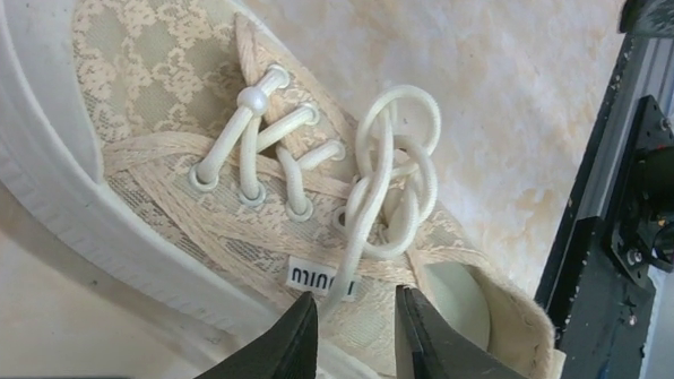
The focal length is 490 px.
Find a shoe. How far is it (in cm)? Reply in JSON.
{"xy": [122, 78], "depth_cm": 14.0}
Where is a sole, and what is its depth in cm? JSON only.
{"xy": [72, 203], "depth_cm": 13.9}
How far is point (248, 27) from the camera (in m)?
0.165
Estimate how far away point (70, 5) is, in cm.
12.8
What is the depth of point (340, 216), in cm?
16.4
